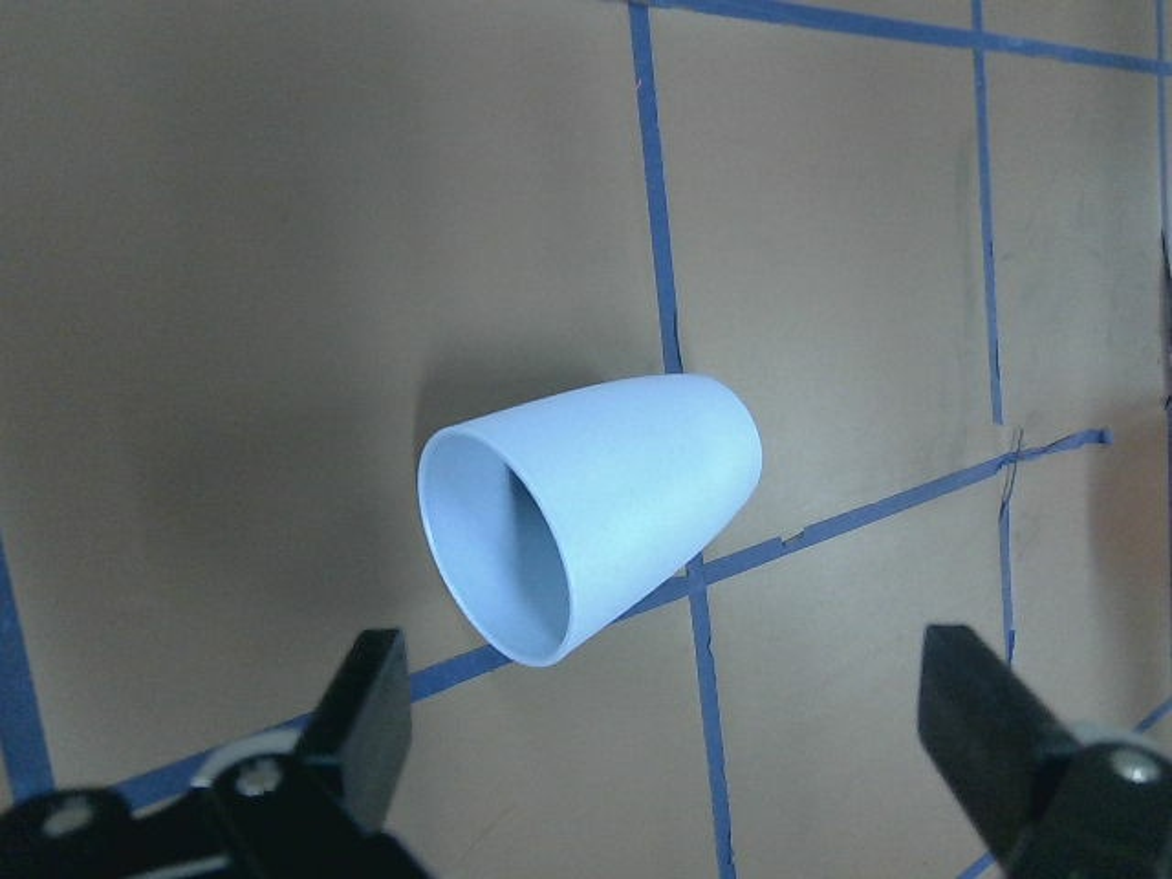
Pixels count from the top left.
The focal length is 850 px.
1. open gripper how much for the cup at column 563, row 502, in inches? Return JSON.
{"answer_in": 2.6}
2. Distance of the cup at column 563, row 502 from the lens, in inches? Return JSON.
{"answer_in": 8.7}
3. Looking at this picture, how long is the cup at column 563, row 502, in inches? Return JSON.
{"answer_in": 4.4}
